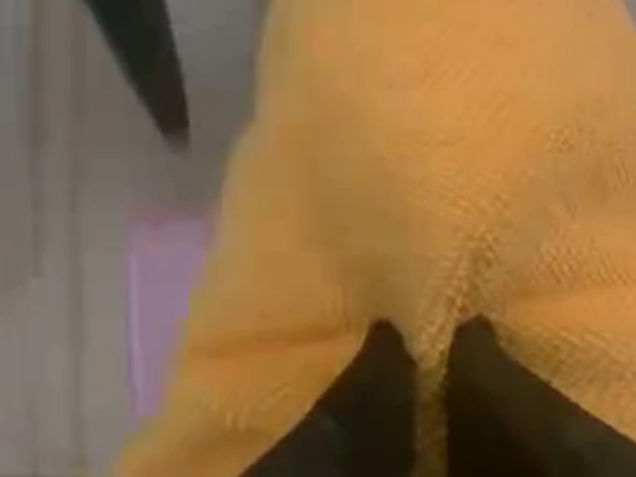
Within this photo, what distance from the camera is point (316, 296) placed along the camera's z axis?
112 millimetres

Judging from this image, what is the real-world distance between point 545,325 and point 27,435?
14.5 centimetres

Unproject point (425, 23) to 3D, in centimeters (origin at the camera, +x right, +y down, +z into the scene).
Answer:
(1.9, -3.8, 11.5)

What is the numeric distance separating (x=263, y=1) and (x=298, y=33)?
112 mm

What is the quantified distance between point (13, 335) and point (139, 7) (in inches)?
3.93

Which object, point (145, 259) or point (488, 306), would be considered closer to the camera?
point (488, 306)

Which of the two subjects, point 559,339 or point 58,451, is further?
point 58,451

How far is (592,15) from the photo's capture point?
121 millimetres

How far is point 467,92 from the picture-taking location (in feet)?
0.358

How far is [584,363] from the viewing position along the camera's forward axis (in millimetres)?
104

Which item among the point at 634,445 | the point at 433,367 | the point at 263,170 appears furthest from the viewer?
the point at 263,170

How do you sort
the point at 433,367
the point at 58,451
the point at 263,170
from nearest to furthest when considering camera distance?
the point at 433,367 → the point at 263,170 → the point at 58,451

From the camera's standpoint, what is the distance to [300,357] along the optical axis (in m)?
0.109

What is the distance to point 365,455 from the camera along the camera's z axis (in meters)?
0.062

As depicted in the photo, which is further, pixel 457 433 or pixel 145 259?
pixel 145 259

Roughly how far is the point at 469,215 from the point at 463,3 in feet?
0.133

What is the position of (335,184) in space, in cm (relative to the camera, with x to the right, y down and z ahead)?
(0.3, -0.9, 11.4)

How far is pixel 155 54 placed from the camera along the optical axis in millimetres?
165

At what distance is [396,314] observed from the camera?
10.2cm

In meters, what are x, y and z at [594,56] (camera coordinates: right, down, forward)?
(0.050, -0.033, 0.118)

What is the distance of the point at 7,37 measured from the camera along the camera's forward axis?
228 mm

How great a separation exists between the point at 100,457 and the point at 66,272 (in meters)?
0.054

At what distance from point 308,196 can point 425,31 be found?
0.116 ft
